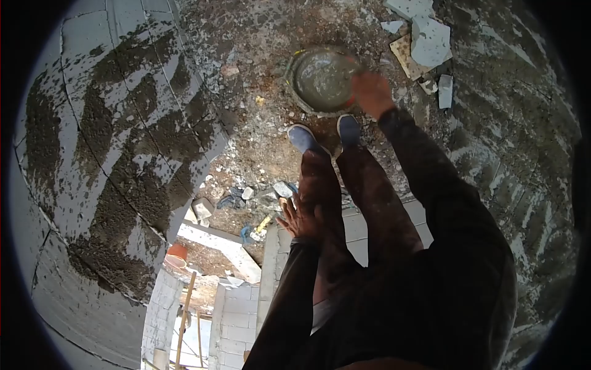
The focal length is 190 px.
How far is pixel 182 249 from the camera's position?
1538 mm

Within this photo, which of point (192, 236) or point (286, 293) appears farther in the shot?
point (192, 236)

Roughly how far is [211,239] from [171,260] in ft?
2.190

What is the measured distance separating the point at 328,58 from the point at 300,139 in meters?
0.409

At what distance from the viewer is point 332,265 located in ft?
1.635

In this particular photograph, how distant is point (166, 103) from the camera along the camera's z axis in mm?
495

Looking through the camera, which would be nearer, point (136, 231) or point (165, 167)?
point (136, 231)

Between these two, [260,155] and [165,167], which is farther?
[260,155]

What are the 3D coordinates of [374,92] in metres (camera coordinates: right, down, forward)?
(0.167, -0.208, 0.353)

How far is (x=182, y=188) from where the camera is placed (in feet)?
1.797

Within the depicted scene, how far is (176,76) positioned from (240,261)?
158.0cm

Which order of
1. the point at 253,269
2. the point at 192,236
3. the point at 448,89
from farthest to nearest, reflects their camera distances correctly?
1. the point at 253,269
2. the point at 192,236
3. the point at 448,89

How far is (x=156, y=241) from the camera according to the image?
0.395 meters

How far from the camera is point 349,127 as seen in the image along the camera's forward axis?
85.9 cm

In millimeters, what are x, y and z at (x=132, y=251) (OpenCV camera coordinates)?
(-406, 157, 305)

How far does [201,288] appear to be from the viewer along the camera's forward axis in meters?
2.405

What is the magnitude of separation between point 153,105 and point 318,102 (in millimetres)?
609

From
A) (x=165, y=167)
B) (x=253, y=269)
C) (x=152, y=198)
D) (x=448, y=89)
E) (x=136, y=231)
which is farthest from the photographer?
(x=253, y=269)

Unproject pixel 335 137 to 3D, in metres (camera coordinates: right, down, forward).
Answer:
(0.191, -0.252, 0.940)

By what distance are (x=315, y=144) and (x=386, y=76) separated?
495 millimetres

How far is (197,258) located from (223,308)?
0.820 metres

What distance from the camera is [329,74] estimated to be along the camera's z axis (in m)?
0.620

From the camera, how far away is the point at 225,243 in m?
1.419
